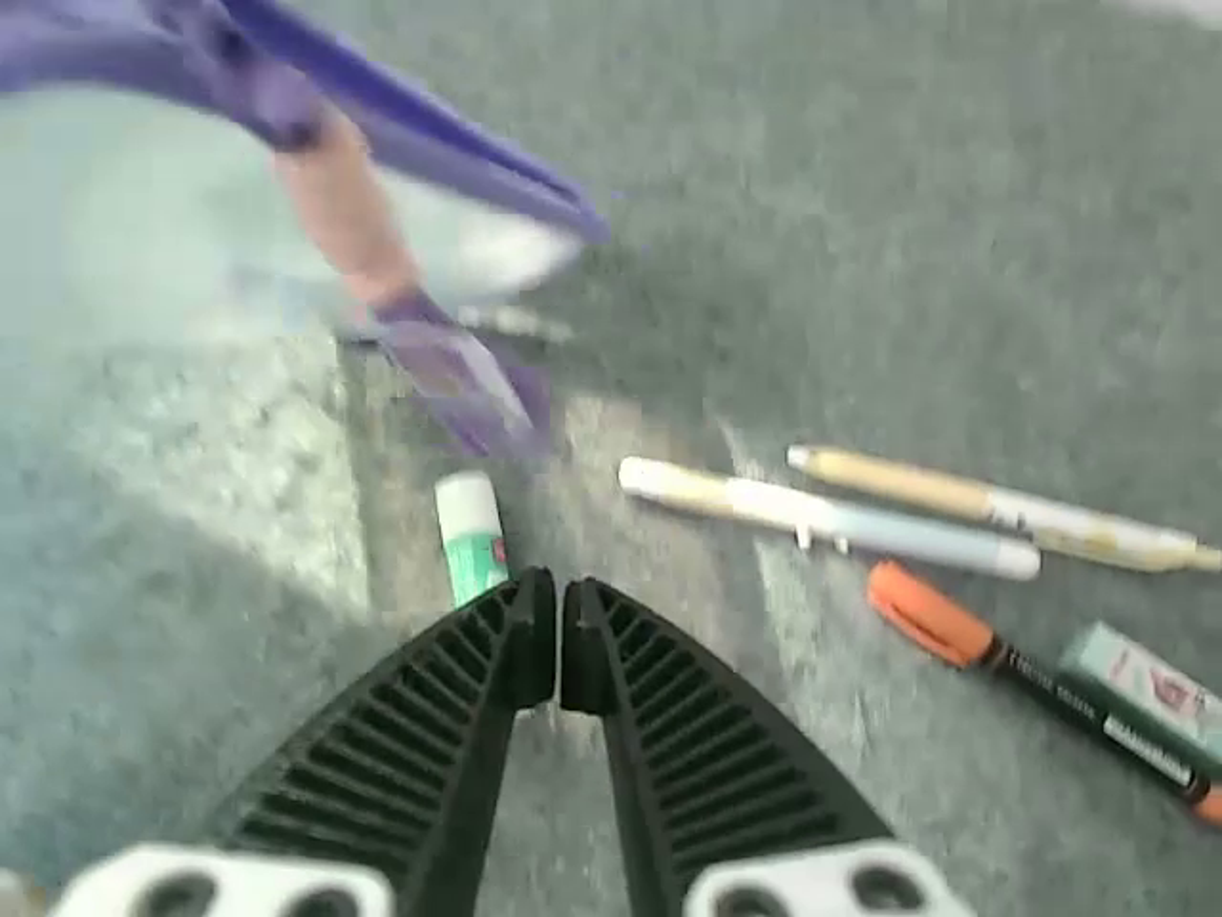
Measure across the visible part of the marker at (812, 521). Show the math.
True size: about 14.1 cm
Edges: (619, 479), (1035, 571)
Size in the image = sqrt((1035 - 619)^2 + (571 - 479)^2) = 426 px
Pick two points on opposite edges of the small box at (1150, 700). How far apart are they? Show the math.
True size: about 2.0 cm
Edges: (1134, 725), (1171, 670)
Size in the image = sqrt((1171 - 1134)^2 + (725 - 670)^2) = 66 px
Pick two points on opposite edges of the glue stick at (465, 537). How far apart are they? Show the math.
True size: about 1.9 cm
Edges: (444, 542), (500, 531)
Size in the image = sqrt((500 - 444)^2 + (542 - 531)^2) = 57 px
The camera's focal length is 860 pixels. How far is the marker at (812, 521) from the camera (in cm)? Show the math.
Distance from the camera = focal length * true size / size in the image = 860 * 14.1 / 426 = 28.5 cm
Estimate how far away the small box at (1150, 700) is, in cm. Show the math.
Distance from the camera = focal length * true size / size in the image = 860 * 2.0 / 66 = 26.1 cm
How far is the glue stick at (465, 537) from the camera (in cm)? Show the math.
Distance from the camera = focal length * true size / size in the image = 860 * 1.9 / 57 = 28.7 cm
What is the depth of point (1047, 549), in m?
0.292
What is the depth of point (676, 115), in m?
0.362
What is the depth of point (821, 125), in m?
0.358
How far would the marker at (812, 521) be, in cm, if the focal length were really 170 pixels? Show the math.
Distance from the camera = focal length * true size / size in the image = 170 * 14.1 / 426 = 5.6 cm
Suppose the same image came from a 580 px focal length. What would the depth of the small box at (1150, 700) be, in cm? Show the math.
Distance from the camera = focal length * true size / size in the image = 580 * 2.0 / 66 = 17.6 cm
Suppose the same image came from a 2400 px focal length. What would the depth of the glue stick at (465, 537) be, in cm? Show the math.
Distance from the camera = focal length * true size / size in the image = 2400 * 1.9 / 57 = 80.0 cm
